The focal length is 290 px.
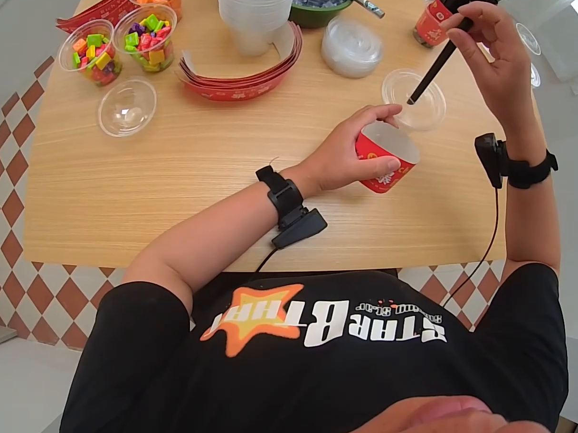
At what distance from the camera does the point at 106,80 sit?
36.3 centimetres

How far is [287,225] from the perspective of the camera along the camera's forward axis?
36.9 cm

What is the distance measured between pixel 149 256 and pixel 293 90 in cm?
31.3

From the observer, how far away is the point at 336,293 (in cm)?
28.2

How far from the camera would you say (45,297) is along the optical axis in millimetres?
956

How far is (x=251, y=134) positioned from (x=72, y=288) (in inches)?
46.10

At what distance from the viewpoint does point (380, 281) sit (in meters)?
0.304

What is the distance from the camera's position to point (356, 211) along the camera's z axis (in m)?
0.418

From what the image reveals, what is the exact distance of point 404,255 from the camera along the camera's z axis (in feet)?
1.445

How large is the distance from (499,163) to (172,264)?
404 millimetres

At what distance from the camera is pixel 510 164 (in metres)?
0.264

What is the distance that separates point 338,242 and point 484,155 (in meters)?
0.233

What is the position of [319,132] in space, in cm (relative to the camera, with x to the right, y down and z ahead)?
(4.6, -12.6, 42.6)

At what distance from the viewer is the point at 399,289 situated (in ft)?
0.959

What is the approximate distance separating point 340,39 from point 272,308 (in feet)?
1.293

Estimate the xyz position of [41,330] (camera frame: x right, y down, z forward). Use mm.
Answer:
(-1198, 548, 957)

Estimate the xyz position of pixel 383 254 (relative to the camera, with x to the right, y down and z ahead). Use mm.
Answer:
(142, 57, 424)

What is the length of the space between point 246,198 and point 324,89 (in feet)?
0.739
